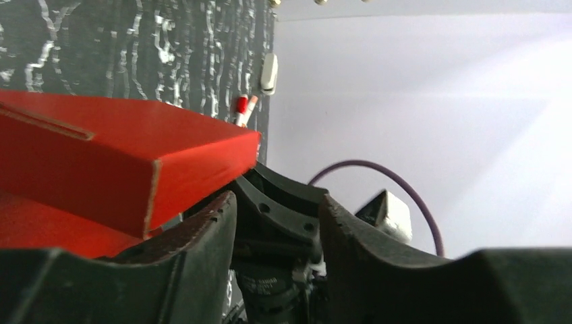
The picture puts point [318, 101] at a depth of 82.1 cm.
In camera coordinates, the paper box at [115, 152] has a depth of 9.0 cm.
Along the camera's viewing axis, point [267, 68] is 68.5 cm out.
